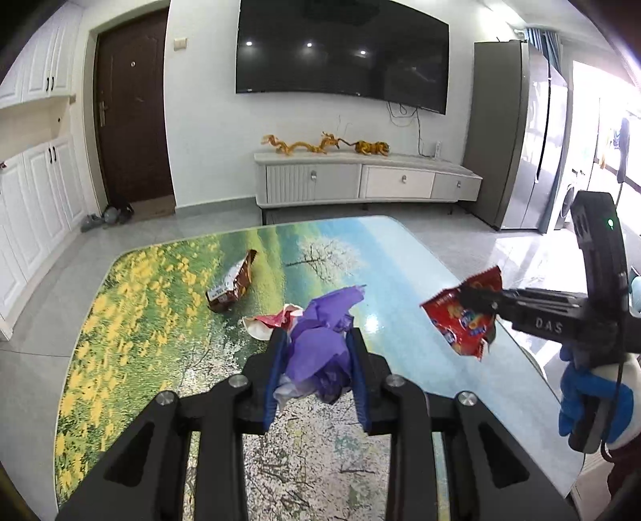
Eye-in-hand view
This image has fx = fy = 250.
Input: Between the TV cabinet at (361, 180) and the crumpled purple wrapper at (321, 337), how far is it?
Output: 1511 millimeters
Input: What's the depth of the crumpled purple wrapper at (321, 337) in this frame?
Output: 103 millimeters
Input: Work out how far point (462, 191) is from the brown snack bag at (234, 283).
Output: 2044 millimeters
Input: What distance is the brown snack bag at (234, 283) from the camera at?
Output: 276 millimeters
